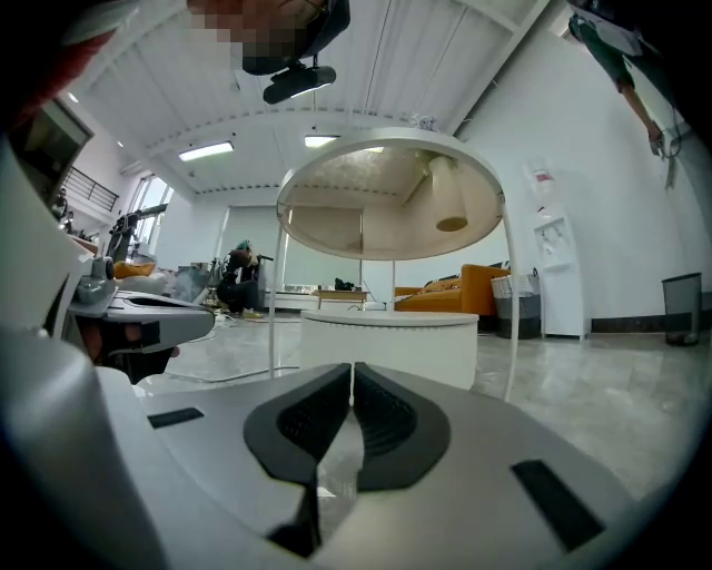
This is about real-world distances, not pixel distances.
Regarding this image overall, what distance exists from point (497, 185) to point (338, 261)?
360.5cm

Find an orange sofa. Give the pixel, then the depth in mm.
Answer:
(478, 293), 1104 mm

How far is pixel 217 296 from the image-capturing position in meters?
1.84

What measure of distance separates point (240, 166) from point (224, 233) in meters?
1.72

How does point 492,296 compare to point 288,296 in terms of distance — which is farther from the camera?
point 288,296

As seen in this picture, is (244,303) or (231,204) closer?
(244,303)

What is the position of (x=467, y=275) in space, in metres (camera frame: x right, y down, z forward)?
(0.845, -0.063, 1.125)

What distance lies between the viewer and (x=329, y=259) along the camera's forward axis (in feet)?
12.31

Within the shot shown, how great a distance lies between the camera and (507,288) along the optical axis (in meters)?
0.83

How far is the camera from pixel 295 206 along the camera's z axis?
0.36 m

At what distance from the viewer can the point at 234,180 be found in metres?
3.22

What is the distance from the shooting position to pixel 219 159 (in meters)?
2.47

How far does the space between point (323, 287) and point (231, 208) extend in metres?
3.30

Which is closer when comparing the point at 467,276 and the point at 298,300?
the point at 467,276

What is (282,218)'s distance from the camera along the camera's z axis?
392mm

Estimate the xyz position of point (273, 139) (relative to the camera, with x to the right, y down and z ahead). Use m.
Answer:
(-1.439, -2.535, 2.243)

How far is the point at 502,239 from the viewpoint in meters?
1.34

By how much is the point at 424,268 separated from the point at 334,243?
2.69 meters

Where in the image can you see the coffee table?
(389, 340)
